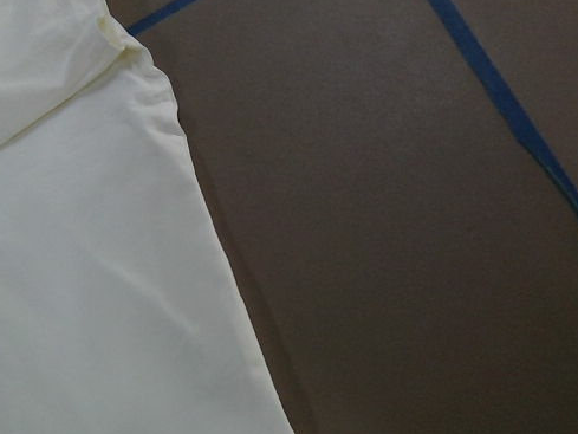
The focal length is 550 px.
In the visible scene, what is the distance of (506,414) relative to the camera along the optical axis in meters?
0.228

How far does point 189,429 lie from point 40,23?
12.26 inches

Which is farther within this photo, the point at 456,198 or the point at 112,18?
the point at 112,18

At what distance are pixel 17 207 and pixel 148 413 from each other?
16.3cm

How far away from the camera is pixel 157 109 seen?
1.090ft

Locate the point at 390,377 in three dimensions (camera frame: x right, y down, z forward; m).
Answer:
(0.045, 0.072, 0.245)

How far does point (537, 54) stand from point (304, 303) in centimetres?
16.7

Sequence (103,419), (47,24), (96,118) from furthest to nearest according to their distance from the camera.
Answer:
(47,24), (96,118), (103,419)

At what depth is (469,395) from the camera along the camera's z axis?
234mm

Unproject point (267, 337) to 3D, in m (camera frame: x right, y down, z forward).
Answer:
(-0.011, 0.059, 0.267)

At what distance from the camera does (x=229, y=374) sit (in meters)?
0.263

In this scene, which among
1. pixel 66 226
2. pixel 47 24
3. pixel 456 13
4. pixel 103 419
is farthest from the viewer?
pixel 47 24

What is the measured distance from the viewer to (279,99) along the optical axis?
12.31 inches

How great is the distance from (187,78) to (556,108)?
0.673 ft

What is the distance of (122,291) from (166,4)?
197 millimetres

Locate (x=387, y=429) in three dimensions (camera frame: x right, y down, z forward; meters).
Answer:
(0.042, 0.092, 0.238)

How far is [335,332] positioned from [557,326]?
9.4cm

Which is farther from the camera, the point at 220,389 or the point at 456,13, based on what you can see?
the point at 456,13

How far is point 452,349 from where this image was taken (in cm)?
24.2

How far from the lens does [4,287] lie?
1.050 ft

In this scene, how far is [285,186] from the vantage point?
293 millimetres

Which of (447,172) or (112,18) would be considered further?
(112,18)

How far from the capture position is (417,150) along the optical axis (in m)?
0.278
